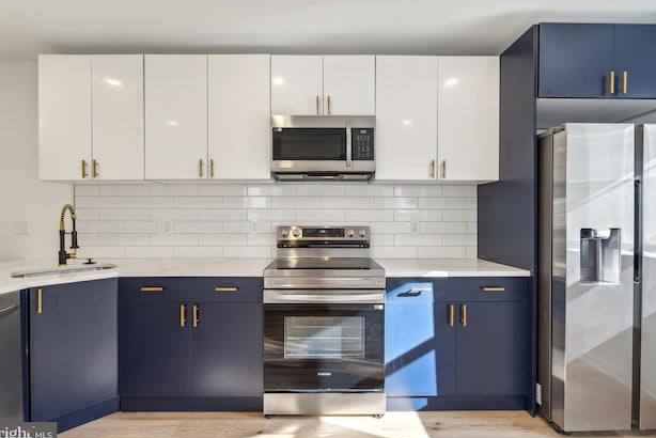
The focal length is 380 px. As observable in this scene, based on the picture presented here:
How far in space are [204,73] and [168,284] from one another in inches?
56.2

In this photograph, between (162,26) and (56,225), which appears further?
(56,225)

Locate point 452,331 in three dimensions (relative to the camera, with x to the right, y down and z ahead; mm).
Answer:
(769, 697, 2348)

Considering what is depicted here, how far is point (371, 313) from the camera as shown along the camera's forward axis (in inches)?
90.3

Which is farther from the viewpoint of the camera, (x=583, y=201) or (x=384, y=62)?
(x=384, y=62)

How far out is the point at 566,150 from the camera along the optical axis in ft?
6.74

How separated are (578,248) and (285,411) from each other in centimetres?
191

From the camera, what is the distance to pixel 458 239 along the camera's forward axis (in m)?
3.01

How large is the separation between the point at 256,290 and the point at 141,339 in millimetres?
767

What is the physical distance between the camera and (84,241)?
2921 mm

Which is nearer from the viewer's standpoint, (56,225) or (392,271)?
(392,271)

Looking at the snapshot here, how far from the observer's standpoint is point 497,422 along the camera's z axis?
228 cm

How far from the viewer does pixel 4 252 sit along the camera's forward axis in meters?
2.88

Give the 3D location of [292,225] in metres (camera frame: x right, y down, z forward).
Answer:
(-0.28, 0.05, 2.94)

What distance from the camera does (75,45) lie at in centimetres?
259

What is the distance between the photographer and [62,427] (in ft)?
7.00

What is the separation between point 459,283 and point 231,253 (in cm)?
170

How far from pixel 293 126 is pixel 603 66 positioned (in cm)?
189

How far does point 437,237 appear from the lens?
301cm

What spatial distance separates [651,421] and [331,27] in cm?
292

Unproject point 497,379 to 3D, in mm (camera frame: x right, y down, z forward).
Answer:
(1049, 997, 2357)
